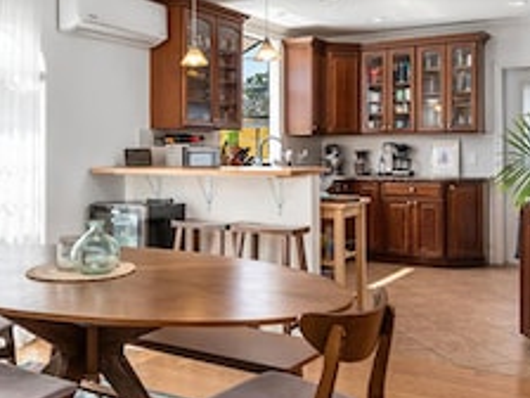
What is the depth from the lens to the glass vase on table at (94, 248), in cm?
242.6
